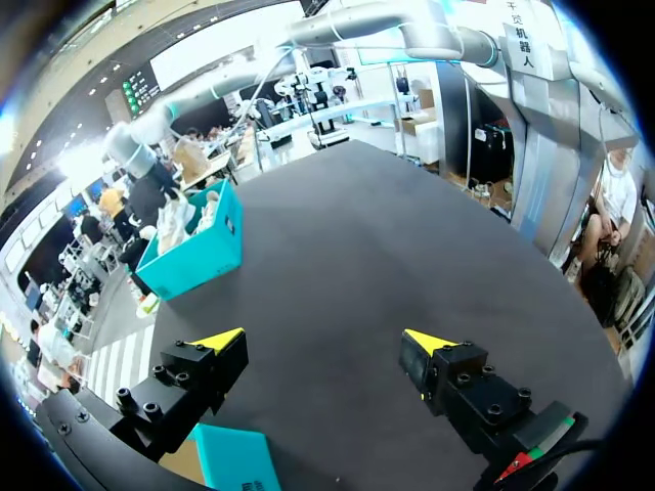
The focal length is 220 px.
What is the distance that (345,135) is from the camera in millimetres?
2997

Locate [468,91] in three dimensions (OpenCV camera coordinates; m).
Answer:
(1.134, -1.265, 1.072)

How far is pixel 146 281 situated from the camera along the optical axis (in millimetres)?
460

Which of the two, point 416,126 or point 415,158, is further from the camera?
point 415,158

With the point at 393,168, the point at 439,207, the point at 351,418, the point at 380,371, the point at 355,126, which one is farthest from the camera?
the point at 355,126

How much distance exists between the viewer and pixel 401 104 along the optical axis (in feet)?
7.318

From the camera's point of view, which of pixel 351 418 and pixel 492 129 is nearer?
pixel 351 418

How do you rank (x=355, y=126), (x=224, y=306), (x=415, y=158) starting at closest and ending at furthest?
(x=224, y=306) → (x=415, y=158) → (x=355, y=126)

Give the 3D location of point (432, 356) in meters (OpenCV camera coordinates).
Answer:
(0.045, 0.044, 0.075)

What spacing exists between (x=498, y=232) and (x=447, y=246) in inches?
5.87

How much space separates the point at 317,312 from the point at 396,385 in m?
0.191

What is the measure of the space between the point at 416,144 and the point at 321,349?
2.169 metres

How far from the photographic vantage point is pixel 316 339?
345 mm

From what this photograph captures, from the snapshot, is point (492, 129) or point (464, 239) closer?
point (464, 239)

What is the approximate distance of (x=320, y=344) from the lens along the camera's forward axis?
336 mm

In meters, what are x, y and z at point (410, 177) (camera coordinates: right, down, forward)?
(0.278, -0.238, 0.636)

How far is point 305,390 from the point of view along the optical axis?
0.282 m

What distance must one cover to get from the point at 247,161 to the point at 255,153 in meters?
0.245

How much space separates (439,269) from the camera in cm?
37.2

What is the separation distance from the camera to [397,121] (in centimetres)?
206.2

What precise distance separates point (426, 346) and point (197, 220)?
904 millimetres

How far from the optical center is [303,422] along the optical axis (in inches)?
9.55

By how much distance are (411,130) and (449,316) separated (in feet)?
6.853
